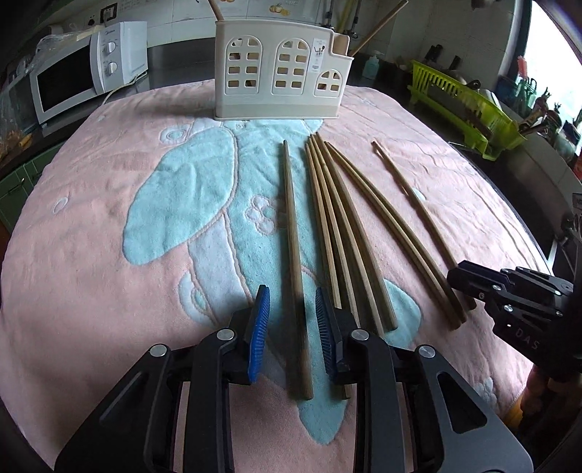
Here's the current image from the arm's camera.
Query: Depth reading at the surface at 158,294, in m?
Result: 0.118 meters.
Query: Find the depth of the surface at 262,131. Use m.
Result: 0.252 meters.
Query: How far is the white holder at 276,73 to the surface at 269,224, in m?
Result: 0.208 meters.
